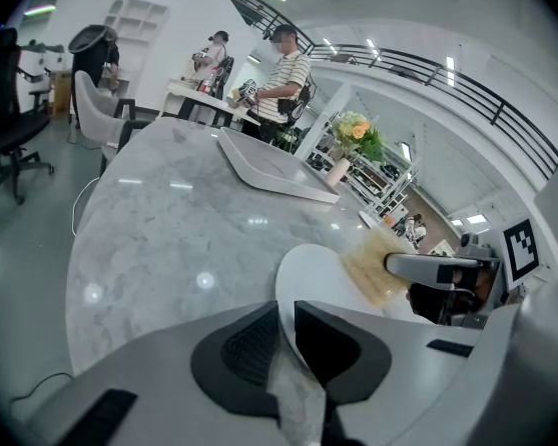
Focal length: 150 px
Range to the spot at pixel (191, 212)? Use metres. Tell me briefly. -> The z-distance from the camera to the spot at pixel (191, 212) is 0.137m.
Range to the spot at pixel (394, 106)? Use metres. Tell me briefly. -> The z-distance from the camera to the spot at pixel (394, 106) is 2.108m.
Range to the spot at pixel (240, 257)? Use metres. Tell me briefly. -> The z-distance from the camera to the spot at pixel (240, 257) is 0.130m.
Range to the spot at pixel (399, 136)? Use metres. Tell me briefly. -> The z-distance from the camera to the spot at pixel (399, 136) is 2.971m.
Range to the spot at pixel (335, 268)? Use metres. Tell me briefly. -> The z-distance from the camera to the spot at pixel (335, 268) is 0.177m.
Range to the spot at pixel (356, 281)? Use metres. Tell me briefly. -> The z-distance from the camera to the spot at pixel (356, 281) is 0.176m.
